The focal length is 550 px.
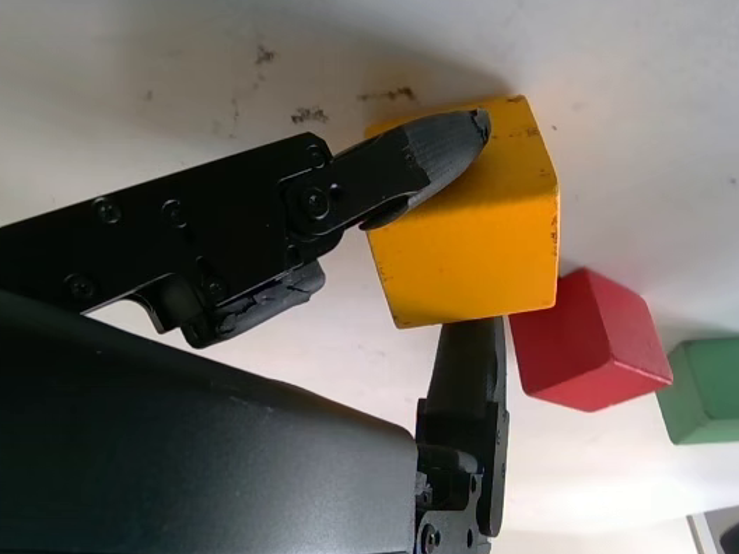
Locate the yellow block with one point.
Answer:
(473, 248)

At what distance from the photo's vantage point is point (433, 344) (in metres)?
0.301

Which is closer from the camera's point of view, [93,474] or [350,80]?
[93,474]

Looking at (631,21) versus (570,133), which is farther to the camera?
(570,133)

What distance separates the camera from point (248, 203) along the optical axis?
91mm

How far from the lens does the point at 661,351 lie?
0.813ft

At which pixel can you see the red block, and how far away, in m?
[591, 339], 0.224 m

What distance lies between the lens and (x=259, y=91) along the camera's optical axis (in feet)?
0.539

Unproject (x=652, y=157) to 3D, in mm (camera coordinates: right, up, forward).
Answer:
(99, 42, 193)

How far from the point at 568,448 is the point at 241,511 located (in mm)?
444

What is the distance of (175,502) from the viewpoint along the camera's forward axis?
0.058 meters

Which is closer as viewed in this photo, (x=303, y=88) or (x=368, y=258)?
(x=303, y=88)

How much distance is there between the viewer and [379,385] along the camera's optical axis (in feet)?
1.122

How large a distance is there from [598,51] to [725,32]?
1.37 inches

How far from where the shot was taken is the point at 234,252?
0.089 m

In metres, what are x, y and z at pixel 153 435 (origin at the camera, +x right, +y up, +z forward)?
(-0.023, -0.017, 0.057)

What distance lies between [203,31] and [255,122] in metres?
0.032

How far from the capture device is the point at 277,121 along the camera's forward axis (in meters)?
0.173

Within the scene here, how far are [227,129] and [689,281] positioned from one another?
0.219 meters
